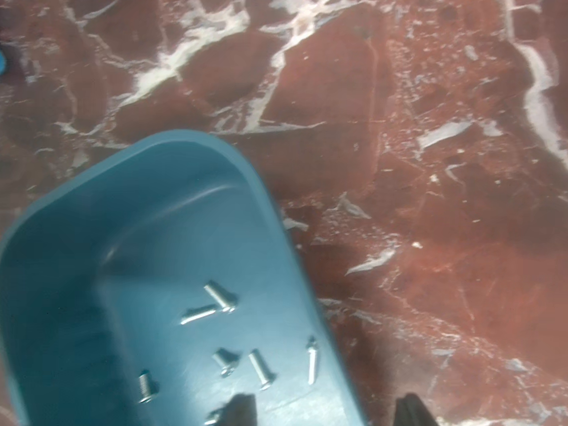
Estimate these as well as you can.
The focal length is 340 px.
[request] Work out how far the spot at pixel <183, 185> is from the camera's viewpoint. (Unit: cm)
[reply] 23.0 cm
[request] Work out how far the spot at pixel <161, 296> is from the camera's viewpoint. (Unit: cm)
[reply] 24.4 cm
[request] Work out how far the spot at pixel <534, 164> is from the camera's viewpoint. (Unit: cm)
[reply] 18.7 cm
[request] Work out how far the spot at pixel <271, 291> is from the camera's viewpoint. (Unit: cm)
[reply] 22.3 cm
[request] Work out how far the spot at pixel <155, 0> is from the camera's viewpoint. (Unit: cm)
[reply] 26.3 cm
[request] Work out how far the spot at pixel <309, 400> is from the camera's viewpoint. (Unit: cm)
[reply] 21.2 cm
